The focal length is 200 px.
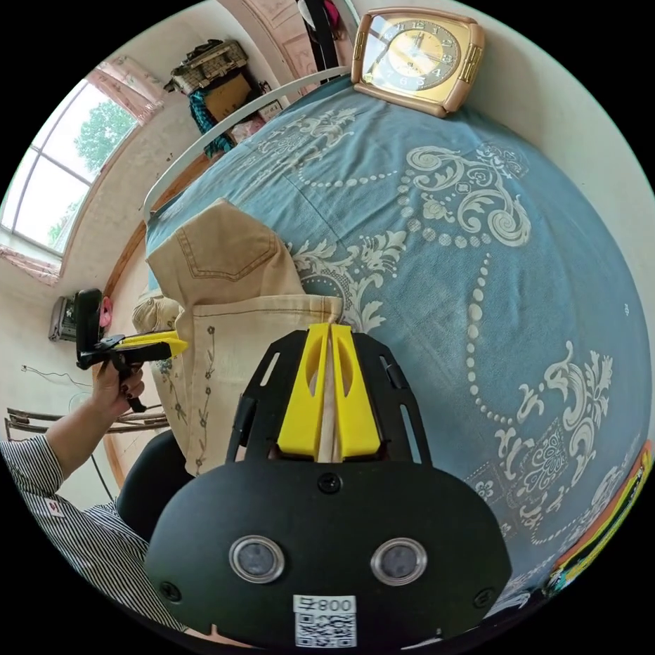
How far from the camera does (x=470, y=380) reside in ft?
0.622

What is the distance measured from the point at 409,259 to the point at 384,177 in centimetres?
17.1

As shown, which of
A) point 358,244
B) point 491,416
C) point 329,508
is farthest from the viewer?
point 358,244

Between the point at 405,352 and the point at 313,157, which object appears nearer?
the point at 405,352

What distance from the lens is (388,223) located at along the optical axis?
25.7 centimetres

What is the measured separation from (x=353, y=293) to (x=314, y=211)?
16.5 cm

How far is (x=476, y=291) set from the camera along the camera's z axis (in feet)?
0.671

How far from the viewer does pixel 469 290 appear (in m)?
0.208

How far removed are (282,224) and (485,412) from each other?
40.9 centimetres

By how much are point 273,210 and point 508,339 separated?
42.7 cm

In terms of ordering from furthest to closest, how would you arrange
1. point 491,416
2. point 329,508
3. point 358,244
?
point 358,244, point 491,416, point 329,508

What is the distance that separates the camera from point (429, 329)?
217mm

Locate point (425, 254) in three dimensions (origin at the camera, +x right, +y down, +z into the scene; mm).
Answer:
(130, -97, 234)

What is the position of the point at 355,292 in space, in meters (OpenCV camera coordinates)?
(0.036, -0.046, 0.253)

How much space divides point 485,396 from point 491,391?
0.035 feet

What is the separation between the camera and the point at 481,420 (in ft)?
0.575

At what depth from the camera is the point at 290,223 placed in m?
0.309

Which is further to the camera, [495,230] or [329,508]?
[495,230]

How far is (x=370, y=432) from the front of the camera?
0.206ft

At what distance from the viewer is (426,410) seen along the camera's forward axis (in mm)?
200

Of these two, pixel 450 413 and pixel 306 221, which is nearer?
pixel 450 413

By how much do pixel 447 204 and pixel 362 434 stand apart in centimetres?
32.9

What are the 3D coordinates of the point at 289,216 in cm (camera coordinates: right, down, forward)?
(-6.8, -19.4, 31.4)
